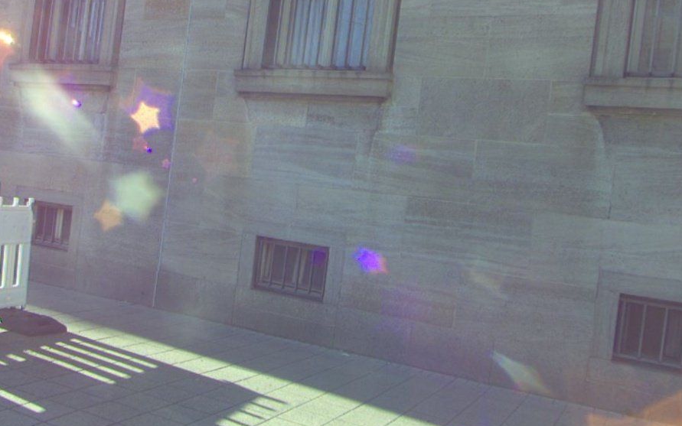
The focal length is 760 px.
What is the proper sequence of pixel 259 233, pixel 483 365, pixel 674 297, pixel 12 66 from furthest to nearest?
pixel 12 66 → pixel 259 233 → pixel 483 365 → pixel 674 297

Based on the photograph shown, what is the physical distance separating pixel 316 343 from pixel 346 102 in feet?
7.43

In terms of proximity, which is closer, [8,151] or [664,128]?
[664,128]

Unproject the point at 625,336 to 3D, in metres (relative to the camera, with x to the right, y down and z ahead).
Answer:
(2.26, 0.96, 6.57)

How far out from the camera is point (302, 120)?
760 centimetres

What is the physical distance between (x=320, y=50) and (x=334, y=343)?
279cm

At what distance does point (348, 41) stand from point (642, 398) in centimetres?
387

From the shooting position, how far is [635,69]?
6729 millimetres

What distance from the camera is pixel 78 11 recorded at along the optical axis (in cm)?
921

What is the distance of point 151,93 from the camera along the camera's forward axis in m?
8.34

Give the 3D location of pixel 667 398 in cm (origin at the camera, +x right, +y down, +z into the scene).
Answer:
(248, 138, 632)

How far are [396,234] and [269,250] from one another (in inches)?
58.9

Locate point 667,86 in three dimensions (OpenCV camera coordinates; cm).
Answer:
(248, -95, 632)

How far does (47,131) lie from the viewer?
8898 mm

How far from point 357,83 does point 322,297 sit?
202 centimetres

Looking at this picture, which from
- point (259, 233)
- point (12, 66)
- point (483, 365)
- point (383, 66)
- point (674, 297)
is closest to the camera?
point (674, 297)

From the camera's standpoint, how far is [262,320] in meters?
7.66

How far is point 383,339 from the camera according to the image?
23.5 feet

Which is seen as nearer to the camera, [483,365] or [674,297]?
[674,297]

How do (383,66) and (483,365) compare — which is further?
(383,66)

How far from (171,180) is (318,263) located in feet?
6.19

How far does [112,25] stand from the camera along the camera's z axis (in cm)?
854

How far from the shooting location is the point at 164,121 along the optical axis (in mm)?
8238
